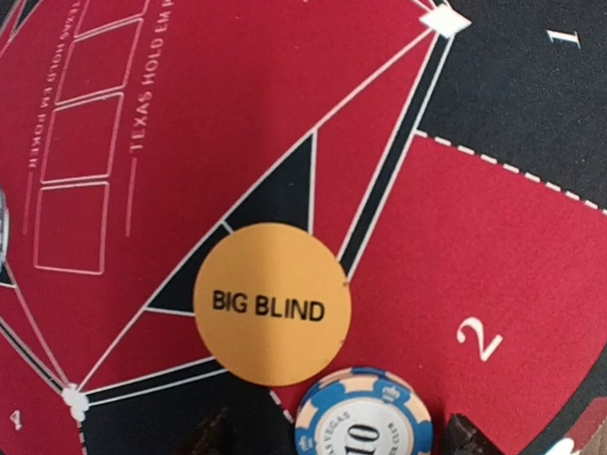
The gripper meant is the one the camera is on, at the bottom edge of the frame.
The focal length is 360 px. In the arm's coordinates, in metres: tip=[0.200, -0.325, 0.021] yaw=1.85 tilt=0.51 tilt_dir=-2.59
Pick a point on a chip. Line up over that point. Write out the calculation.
Chip: at (364, 427)
Spot straight below the gripper: (337, 434)
Error right in the picture ~ 0.007 m
Error up in the picture ~ 0.003 m
Picture right, in the arm's axes = (cos(yaw), sin(yaw)) = (cos(1.85), sin(1.85)) = (-0.276, 0.961)
Picture up, in the arm's axes = (-sin(yaw), cos(yaw)) = (-0.961, -0.276)
Move = error right * picture right + error up * picture up = 0.007 * (-0.276, 0.961) + 0.003 * (-0.961, -0.276) = (-0.005, 0.006) m
New position = tip + move = (0.200, -0.325) + (-0.005, 0.006) = (0.195, -0.319) m
Distance to move = sqrt((-0.005)**2 + 0.006**2) = 0.008 m
Already lined up (within 0.02 m)? 0.008 < 0.02, so yes
